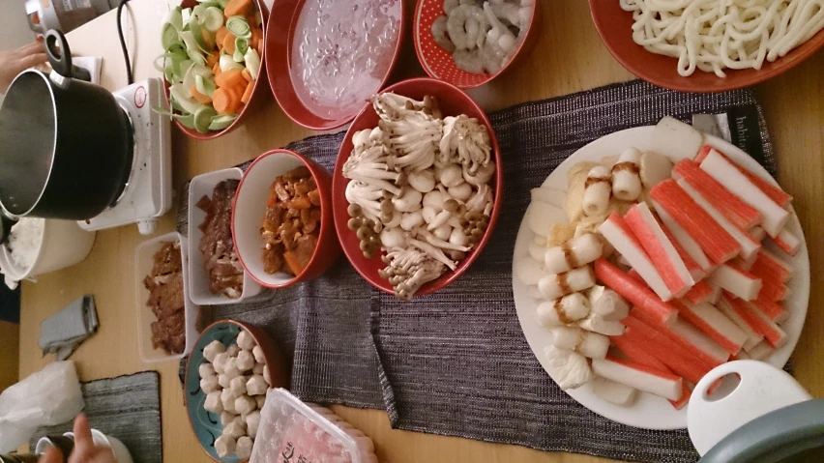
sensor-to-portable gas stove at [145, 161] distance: 84.1 cm
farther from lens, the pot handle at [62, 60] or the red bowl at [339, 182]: the pot handle
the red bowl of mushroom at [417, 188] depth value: 60.7 cm
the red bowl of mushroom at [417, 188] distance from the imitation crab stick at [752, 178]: 27.1 cm
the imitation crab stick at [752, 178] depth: 49.5 cm
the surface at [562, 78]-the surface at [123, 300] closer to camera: the surface at [562, 78]
